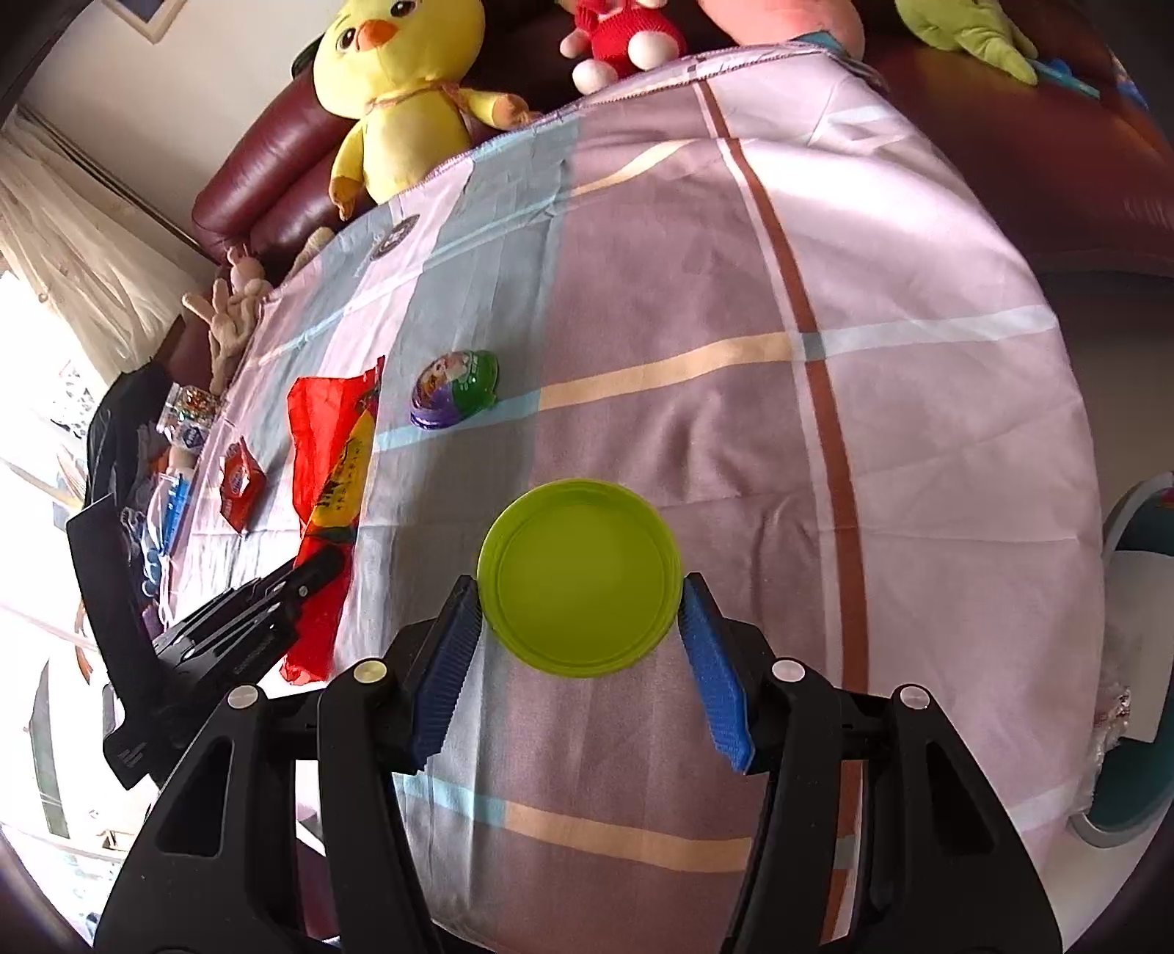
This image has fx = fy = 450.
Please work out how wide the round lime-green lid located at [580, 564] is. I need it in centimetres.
around 5.3 centimetres
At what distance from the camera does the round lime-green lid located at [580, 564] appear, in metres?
around 0.116 metres
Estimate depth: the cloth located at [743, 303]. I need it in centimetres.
around 20.2 centimetres
